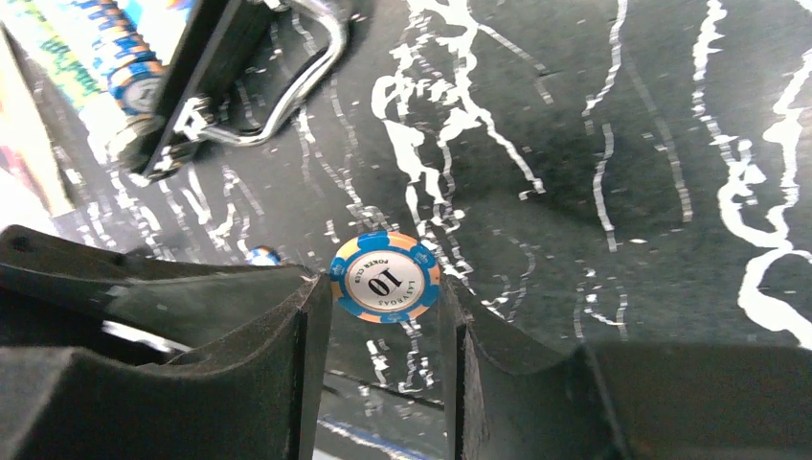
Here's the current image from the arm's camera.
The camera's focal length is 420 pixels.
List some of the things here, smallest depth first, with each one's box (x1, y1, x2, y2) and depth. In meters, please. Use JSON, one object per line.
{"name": "black case with metal latch", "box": [111, 0, 349, 185], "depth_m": 0.189}
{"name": "stack of poker chips", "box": [34, 0, 164, 116], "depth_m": 0.220}

